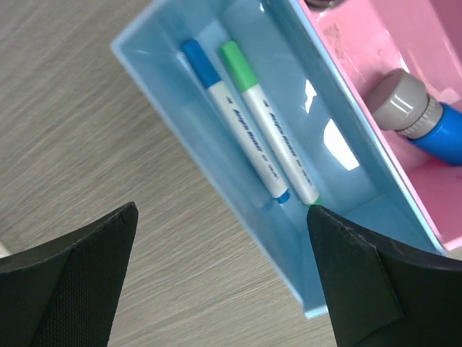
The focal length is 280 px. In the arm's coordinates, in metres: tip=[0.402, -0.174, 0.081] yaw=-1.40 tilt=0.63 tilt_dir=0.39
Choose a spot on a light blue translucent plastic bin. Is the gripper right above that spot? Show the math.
Light blue translucent plastic bin: pixel (359, 184)
Spot straight below the gripper: (239, 177)
Offset right in the picture ≈ 0.085 m
Offset up in the picture ≈ -0.001 m
Picture right, in the arm's axes = (cos(yaw), sin(yaw)) = (cos(-1.40), sin(-1.40)) = (0.170, -0.985)
Picture up, in the arm's axes = (-sin(yaw), cos(yaw)) = (0.985, 0.170)
Move = offset right · picture right + offset up · picture up = 0.085 · (0.170, -0.985) + (-0.001) · (0.985, 0.170) = (0.013, -0.084) m
Goal = tip + move = (0.402, -0.174) + (0.013, -0.084) = (0.415, -0.258) m
Length of the move = √(0.013² + (-0.084)²) = 0.085 m
Lined up (within 0.02 m)? 0.085 ≥ 0.02, so no
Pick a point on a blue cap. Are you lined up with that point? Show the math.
Blue cap: pixel (191, 48)
Spot straight below the gripper: (239, 177)
Offset right in the picture ≈ -0.029 m
Offset up in the picture ≈ 0.086 m
Picture right, in the arm's axes = (cos(yaw), sin(yaw)) = (cos(-1.40), sin(-1.40)) = (0.170, -0.985)
Picture up, in the arm's axes = (-sin(yaw), cos(yaw)) = (0.985, 0.170)
Move = offset right · picture right + offset up · picture up = -0.029 · (0.170, -0.985) + 0.086 · (0.985, 0.170) = (0.080, 0.043) m
Goal = tip + move = (0.402, -0.174) + (0.080, 0.043) = (0.482, -0.131) m
Length of the move = √(0.080² + 0.043²) = 0.091 m
Lined up (within 0.02 m)? 0.091 ≥ 0.02, so no
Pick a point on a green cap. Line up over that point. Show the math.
Green cap: pixel (238, 66)
Spot straight below the gripper: (239, 177)
Offset right in the picture ≈ 0.001 m
Offset up in the picture ≈ 0.075 m
Picture right, in the arm's axes = (cos(yaw), sin(yaw)) = (cos(-1.40), sin(-1.40)) = (0.170, -0.985)
Picture up, in the arm's axes = (-sin(yaw), cos(yaw)) = (0.985, 0.170)
Move = offset right · picture right + offset up · picture up = 0.001 · (0.170, -0.985) + 0.075 · (0.985, 0.170) = (0.074, 0.012) m
Goal = tip + move = (0.402, -0.174) + (0.074, 0.012) = (0.476, -0.162) m
Length of the move = √(0.074² + 0.012²) = 0.075 m
Lined up before moving (within 0.02 m)? 0.075 ≥ 0.02, so no
